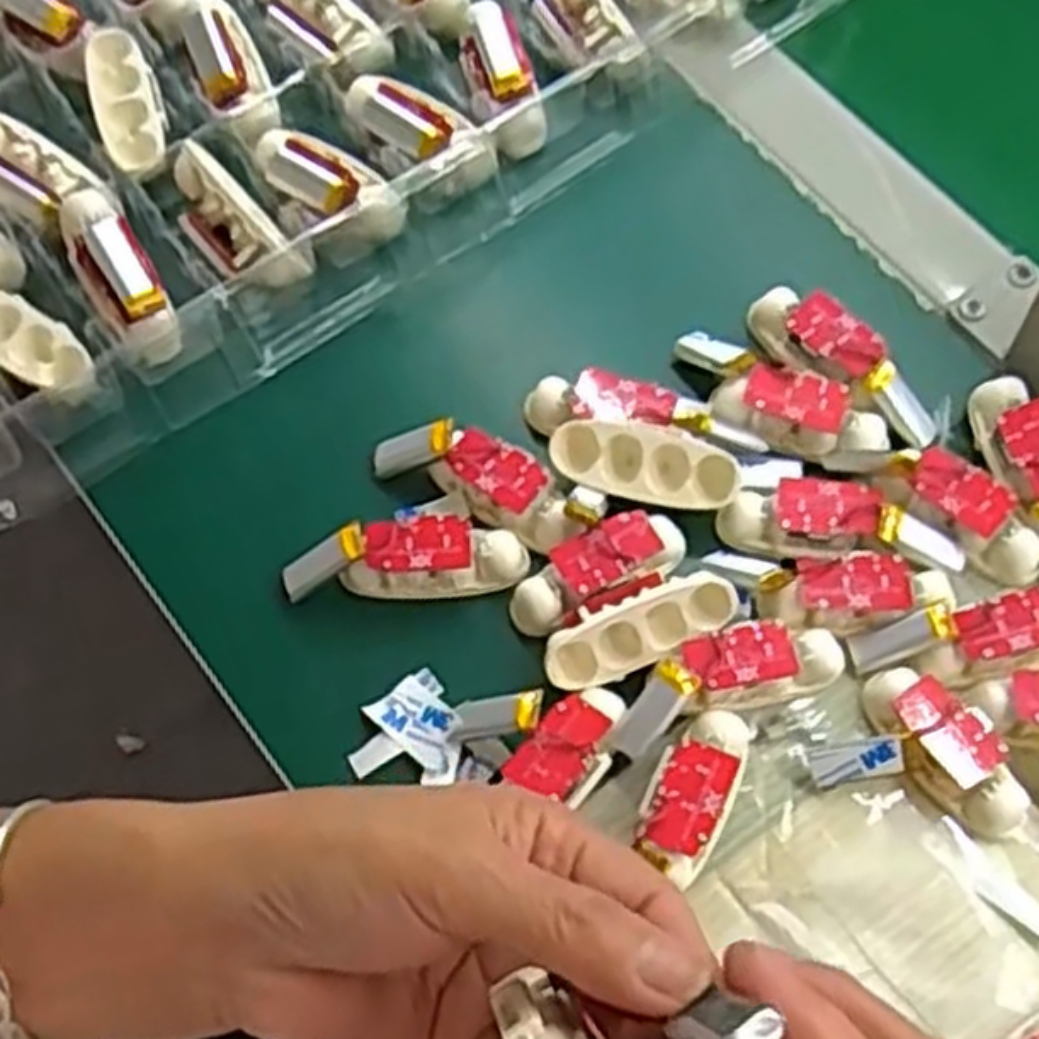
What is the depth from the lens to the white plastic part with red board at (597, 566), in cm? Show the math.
Edge pixels: (508, 608), (679, 529)
Actual size parallel to the image plane: about 6.5 cm
Size in the image = sqrt((679 - 508)^2 + (608 - 529)^2) = 188 px
Focal length: about 1210 px
Distance from the camera = focal length * actual size / size in the image = 1210 * 6.5 / 188 = 41.8 cm
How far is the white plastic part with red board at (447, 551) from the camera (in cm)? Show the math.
Edge pixels: (344, 568), (530, 568)
Actual size parallel to the image plane: about 6.5 cm
Size in the image = 530 - 344 = 186 px
Distance from the camera = focal length * actual size / size in the image = 1210 * 6.5 / 186 = 42.3 cm
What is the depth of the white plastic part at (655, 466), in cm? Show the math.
Edge pixels: (547, 446), (739, 481)
Actual size parallel to the image plane: about 6.8 cm
Size in the image = sqrt((739 - 547)^2 + (481 - 446)^2) = 195 px
Distance from the camera = focal length * actual size / size in the image = 1210 * 6.8 / 195 = 42.2 cm
